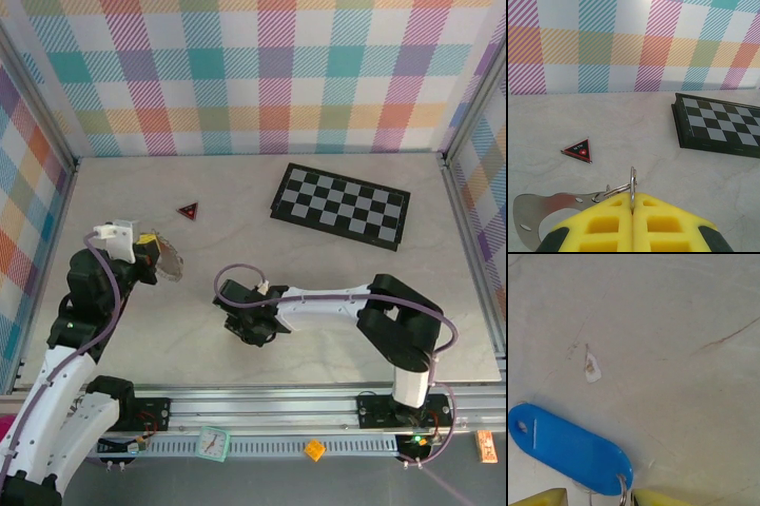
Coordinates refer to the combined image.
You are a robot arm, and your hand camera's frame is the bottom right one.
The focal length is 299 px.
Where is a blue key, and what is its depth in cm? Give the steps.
Pixel: (571, 451)
Opposite edges: (521, 403), (626, 499)
Apparent span = sqrt((626 - 521)**2 + (499 - 403)**2) = 142 px
Real span ~ 4.7 cm
Distance from the camera = focal length * real span / apparent span = 299 * 4.7 / 142 = 9.9 cm
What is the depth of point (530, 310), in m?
0.090
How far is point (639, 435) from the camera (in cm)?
9.1
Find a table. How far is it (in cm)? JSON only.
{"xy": [719, 322], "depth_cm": 7.1}
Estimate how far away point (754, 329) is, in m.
0.068
